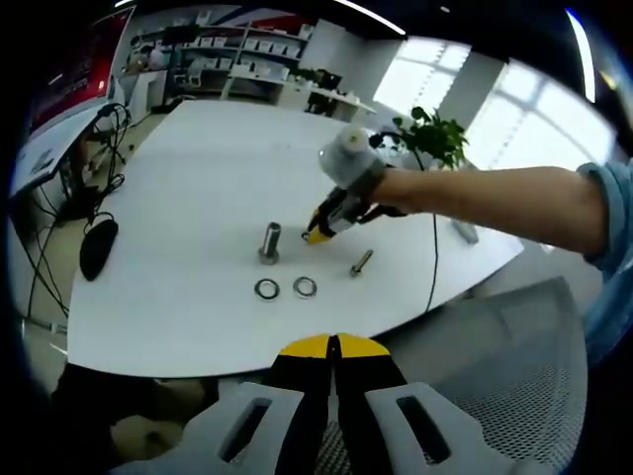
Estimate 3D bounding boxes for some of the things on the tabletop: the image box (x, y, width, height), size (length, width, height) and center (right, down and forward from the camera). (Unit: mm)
- small metal bolt: [258, 223, 23, 42], [31, 18, 66], [-66, 12, 298] mm

